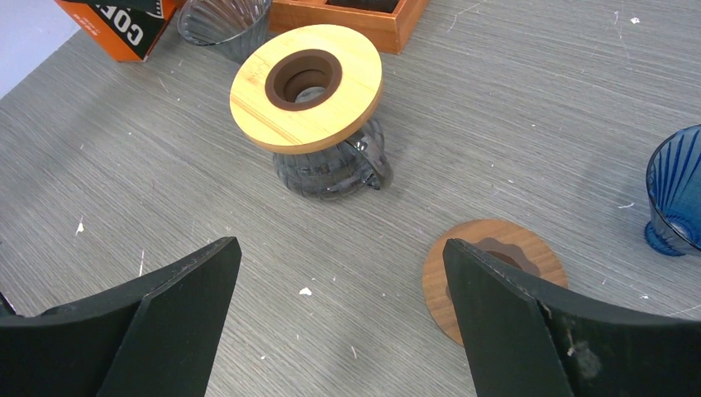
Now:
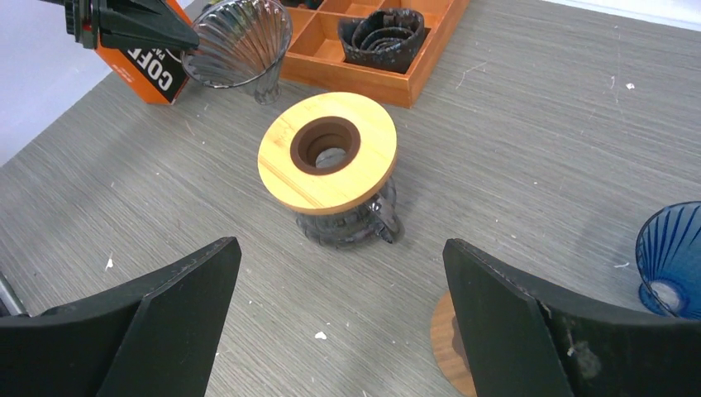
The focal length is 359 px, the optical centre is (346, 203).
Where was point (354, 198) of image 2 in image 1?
[335, 132]
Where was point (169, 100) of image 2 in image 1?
[140, 57]
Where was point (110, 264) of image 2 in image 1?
[80, 228]
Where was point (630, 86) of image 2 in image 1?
[635, 21]
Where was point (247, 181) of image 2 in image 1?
[225, 136]
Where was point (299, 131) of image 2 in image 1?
[275, 66]
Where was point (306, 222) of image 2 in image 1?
[287, 172]
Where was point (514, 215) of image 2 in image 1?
[511, 159]
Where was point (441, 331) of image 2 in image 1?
[434, 278]
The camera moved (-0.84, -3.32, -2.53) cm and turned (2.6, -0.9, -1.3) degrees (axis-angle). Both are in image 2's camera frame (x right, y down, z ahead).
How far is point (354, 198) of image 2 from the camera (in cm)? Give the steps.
In image 1: (335, 132)
Lens distortion: small
Corrected for the turn = (335, 132) rotated by (-2.6, 0.9, 1.3) degrees = (342, 149)
Shift in y = 149 - 198 = -49 px
Pixels from centre = 149 - 203 = -54 px
Depth = (focal length * move down - pixels from centre * move ahead) / shift = (359 * (-3.32) - (-54) * (-2.53)) / (-49) = (-1191.88 - 136.62) / (-49) = -1328.5 / (-49) = 27.1 cm
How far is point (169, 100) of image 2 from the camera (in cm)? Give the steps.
In image 1: (140, 57)
Lens distortion: small
Corrected for the turn = (140, 57) rotated by (-2.6, 0.9, 1.3) degrees = (154, 72)
Shift in y = 72 - 100 = -28 px
Pixels from centre = 72 - 203 = -131 px
Depth = (focal length * move down - pixels from centre * move ahead) / shift = (359 * (-3.32) - (-131) * (-2.53)) / (-28) = (-1191.88 - 331.43) / (-28) = -1523.31 / (-28) = 54.4 cm
